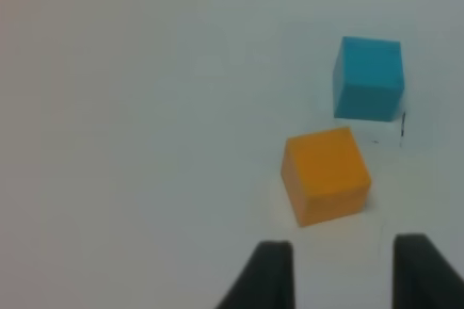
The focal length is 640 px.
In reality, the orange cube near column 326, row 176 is 2.0 inches wide.
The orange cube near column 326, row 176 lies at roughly 14.5 inches from the camera.
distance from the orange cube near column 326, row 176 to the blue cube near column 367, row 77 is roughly 3.2 inches
